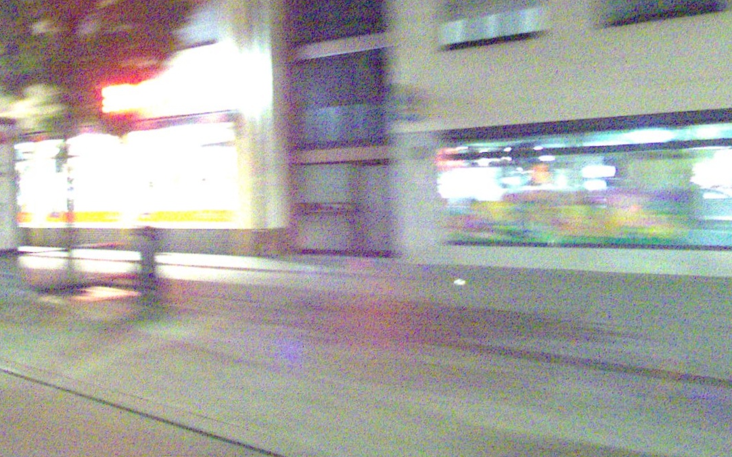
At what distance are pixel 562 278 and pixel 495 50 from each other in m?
4.24

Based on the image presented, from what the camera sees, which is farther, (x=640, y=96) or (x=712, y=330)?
(x=640, y=96)

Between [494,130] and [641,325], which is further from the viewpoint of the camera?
[494,130]

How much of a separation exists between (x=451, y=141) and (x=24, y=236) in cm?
805

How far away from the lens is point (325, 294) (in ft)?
33.6

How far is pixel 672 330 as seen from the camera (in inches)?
310

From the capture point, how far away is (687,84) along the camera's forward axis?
11.8 metres

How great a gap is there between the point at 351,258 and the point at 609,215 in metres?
5.44

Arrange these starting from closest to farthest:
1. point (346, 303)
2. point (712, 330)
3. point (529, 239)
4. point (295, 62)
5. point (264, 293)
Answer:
point (712, 330), point (346, 303), point (264, 293), point (529, 239), point (295, 62)

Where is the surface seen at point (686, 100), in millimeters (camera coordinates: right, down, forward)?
(5079, -2034, 11844)

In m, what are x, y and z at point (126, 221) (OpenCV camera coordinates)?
(-6.34, -0.15, 17.22)

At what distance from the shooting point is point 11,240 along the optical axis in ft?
29.1

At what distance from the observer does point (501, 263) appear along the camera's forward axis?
13.2 meters

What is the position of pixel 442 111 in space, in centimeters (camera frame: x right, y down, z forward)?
(146, -221, 1349)

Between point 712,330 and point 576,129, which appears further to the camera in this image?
point 576,129

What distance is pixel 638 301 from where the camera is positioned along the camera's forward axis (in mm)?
9725

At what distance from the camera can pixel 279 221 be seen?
15749 mm

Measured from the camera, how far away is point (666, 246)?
12.3 meters

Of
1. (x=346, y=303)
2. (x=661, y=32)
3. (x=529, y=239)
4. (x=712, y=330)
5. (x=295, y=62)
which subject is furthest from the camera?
(x=295, y=62)

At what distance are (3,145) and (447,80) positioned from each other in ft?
27.1

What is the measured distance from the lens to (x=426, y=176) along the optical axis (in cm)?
1374

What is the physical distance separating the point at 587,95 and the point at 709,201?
255 centimetres

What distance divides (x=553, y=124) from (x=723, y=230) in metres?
3.13
